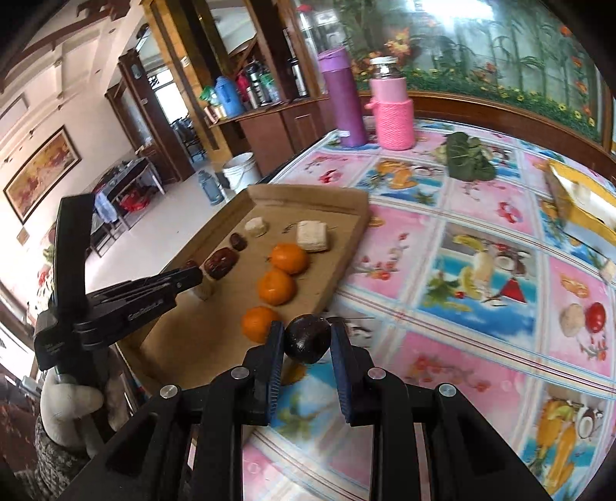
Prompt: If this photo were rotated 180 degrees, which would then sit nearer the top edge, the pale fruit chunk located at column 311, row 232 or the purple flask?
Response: The pale fruit chunk

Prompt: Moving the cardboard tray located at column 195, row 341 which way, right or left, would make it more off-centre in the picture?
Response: Left

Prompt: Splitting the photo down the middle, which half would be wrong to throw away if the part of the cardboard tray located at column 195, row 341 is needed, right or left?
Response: Left

